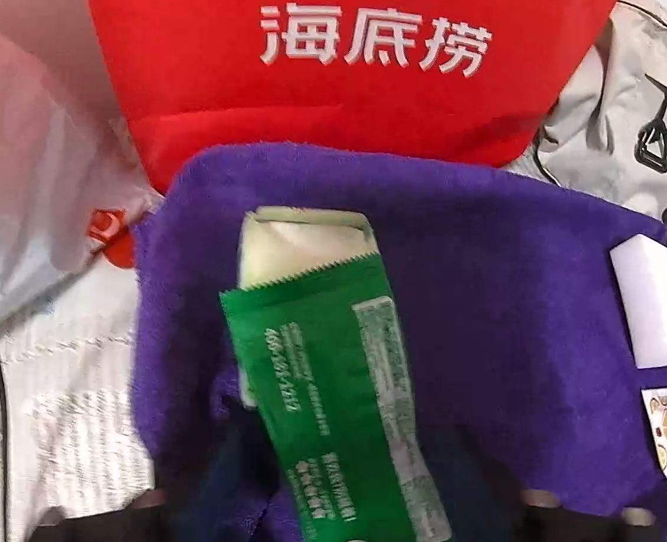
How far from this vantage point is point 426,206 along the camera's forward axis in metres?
0.173

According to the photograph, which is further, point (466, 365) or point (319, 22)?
point (466, 365)

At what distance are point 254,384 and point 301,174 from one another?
9.1 centimetres

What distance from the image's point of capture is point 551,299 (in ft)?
0.575

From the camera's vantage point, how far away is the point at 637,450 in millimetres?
135

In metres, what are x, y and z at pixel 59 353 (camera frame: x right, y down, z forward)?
(-0.131, 0.032, 0.133)

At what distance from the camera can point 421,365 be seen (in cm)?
14.6

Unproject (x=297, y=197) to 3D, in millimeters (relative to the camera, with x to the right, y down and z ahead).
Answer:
(-16, -32, 156)

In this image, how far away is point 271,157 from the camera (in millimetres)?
154

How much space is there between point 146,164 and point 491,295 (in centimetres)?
18.9

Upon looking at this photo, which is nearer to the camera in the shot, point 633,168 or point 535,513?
point 535,513

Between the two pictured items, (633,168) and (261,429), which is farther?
(633,168)

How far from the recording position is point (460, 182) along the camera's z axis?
0.170m

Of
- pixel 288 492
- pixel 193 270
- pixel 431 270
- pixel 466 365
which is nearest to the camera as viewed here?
pixel 288 492

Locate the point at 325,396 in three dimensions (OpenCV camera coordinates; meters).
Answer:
(-0.003, 0.039, 0.110)

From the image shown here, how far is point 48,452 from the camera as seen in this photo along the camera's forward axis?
0.110 meters

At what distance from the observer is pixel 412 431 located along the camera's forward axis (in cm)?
11.3

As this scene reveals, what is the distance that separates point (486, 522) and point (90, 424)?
6.04 inches

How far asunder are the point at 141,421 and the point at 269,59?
0.140 metres

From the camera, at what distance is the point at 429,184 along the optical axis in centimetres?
16.8

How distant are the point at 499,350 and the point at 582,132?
0.172 meters

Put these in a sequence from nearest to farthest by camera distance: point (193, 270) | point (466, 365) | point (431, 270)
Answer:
point (193, 270) < point (466, 365) < point (431, 270)

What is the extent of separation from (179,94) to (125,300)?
0.096m
